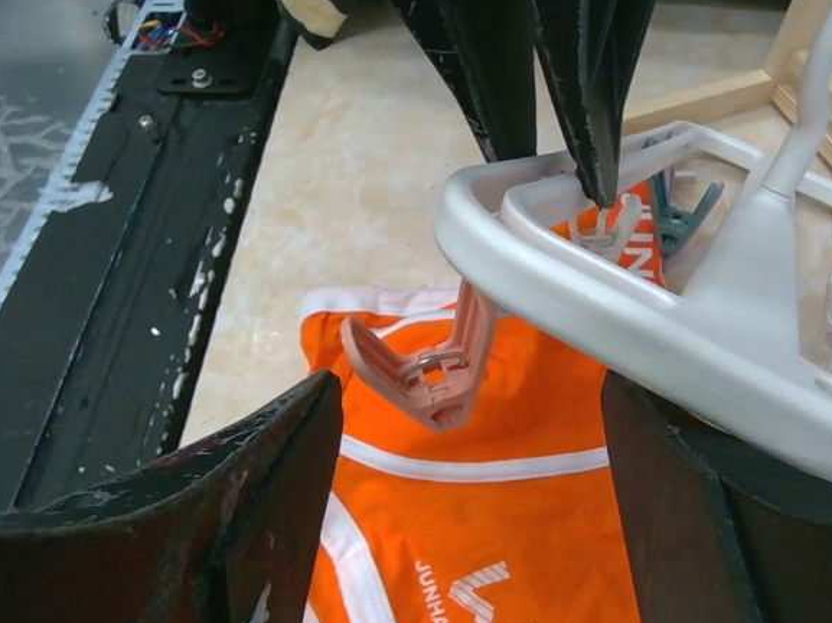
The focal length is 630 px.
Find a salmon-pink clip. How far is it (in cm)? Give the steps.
Location: (426, 381)
Edge pixels: (367, 383), (491, 344)
Span in pixels = sqrt((491 - 367)**2 + (383 - 344)**2) = 130 px
Physical span ~ 3.0 cm
Depth = focal length * physical span / span in pixels = 630 * 3.0 / 130 = 14.5 cm
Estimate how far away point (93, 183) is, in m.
0.403
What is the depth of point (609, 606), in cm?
27.0
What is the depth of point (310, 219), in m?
0.395
